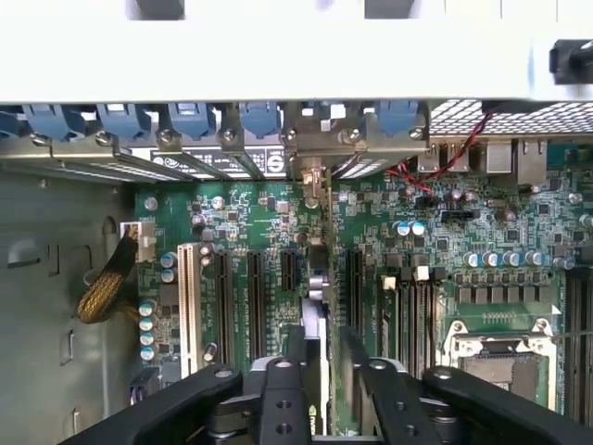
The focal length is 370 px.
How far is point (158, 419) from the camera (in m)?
0.08
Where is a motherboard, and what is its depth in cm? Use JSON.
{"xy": [449, 271], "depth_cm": 23.2}
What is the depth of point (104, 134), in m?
0.12
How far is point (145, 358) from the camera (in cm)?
22.3
